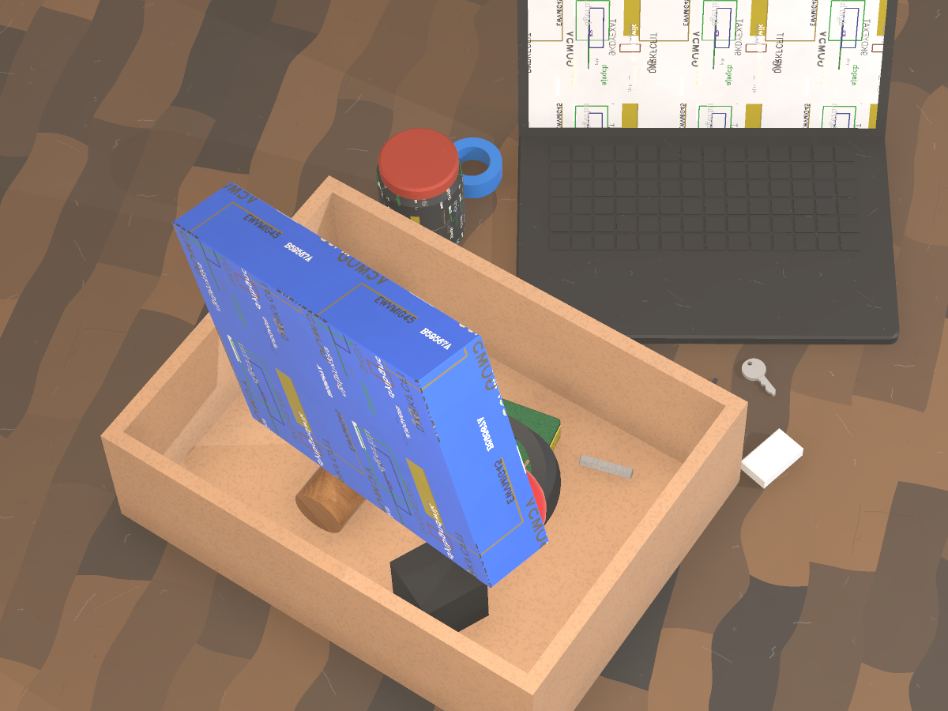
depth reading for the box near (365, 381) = 1.88 m.
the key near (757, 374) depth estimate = 2.24 m.
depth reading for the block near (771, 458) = 2.18 m.
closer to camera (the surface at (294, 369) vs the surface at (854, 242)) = The surface at (294, 369).
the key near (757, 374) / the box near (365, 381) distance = 0.47 m.
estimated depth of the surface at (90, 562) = 2.16 m.
